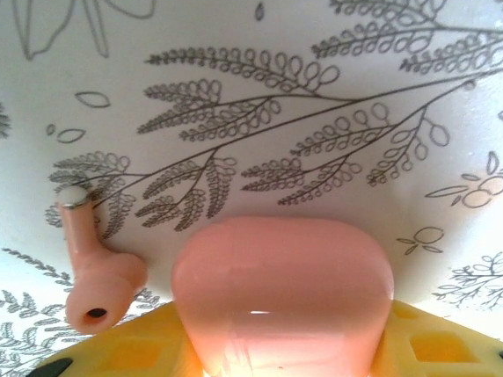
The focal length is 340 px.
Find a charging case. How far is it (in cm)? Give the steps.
Pixel: (283, 300)
Opposite edges: (174, 296), (389, 310)
Span in pixels = √((389 − 174)² + (310 − 296)²) = 215 px
Real span ≈ 4.0 cm
Distance = focal length × real span / span in pixels = 340 × 4.0 / 215 = 6.3 cm
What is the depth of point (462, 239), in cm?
7.5
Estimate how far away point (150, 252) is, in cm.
8.5
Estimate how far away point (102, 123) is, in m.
0.061
